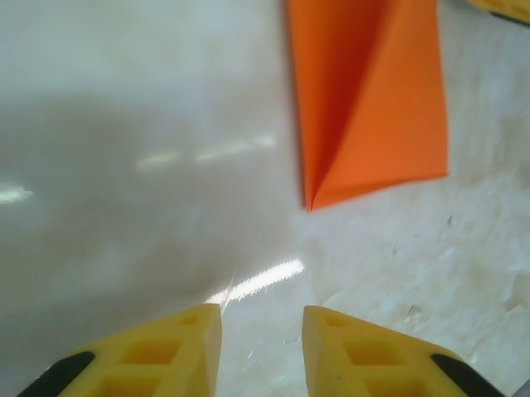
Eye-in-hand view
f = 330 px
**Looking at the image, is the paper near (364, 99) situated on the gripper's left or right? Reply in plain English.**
Right!

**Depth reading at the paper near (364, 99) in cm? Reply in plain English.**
The camera is 14.5 centimetres from the paper near (364, 99).

